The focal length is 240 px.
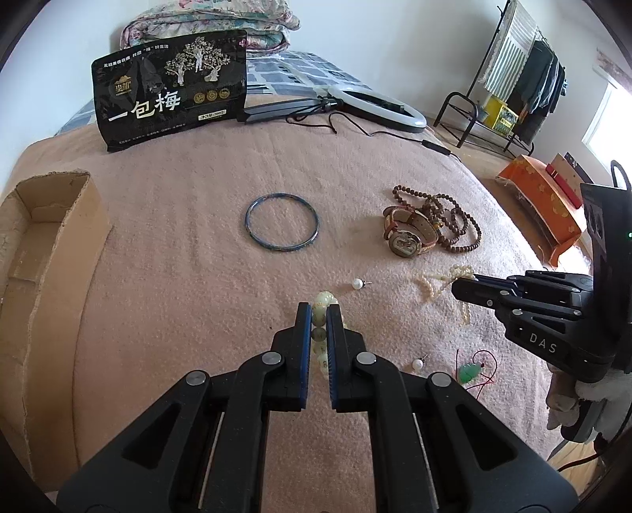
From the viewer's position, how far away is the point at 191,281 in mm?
170

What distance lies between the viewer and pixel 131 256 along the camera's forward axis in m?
0.17

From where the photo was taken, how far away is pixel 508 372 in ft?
0.56

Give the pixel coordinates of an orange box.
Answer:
(541, 201)

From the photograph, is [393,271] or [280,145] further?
[280,145]

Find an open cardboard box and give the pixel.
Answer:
(43, 252)

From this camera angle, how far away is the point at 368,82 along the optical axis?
4.795 feet

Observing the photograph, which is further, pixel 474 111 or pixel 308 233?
pixel 474 111

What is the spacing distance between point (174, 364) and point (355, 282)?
5.96 inches

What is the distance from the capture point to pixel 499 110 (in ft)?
4.44

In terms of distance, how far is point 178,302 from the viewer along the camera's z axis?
0.16m

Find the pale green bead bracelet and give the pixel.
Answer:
(322, 302)

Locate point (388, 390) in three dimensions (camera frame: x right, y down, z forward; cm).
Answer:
(2.2, 4.3, 6.3)

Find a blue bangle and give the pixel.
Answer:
(281, 225)

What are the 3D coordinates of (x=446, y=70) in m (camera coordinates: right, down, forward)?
(1.097, -1.501, 1.419)

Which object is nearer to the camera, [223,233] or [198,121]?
[223,233]

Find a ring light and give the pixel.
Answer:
(379, 106)

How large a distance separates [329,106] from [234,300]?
1.353 ft

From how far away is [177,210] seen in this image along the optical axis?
207 millimetres

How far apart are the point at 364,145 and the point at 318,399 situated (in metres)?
0.36

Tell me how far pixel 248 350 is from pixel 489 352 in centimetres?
22.4

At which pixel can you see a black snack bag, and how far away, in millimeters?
(170, 91), 247 millimeters

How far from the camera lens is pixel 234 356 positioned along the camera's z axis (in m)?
0.14
